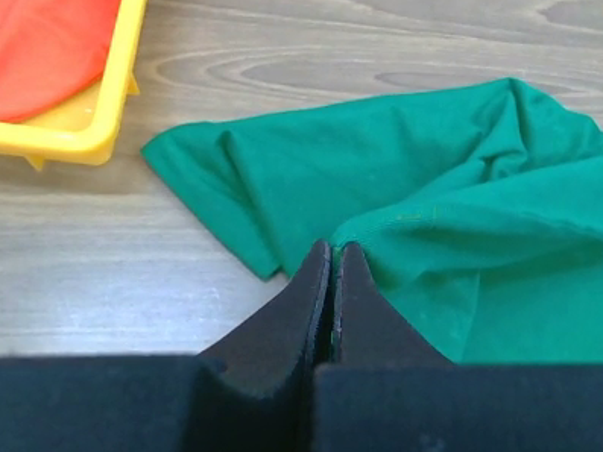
Query: Depth of pixel 122,88 from the viewer? Roughly is fine.
Result: around 335 millimeters
Query: which is deeper pixel 345,285 or pixel 298,12
Result: pixel 298,12
Query: the depth at pixel 391,117? Roughly is fine.
Result: around 403 millimeters
Query: what depth is pixel 146,275 at
Roughly is fine.
Result: around 370 millimeters
Query: What depth would a depth sensor at the camera report for pixel 269,261? Roughly is fine.
Result: around 374 millimeters
Query: Compute the depth of pixel 444,246 in camera coordinates. Roughly is fine.
Result: around 336 millimeters
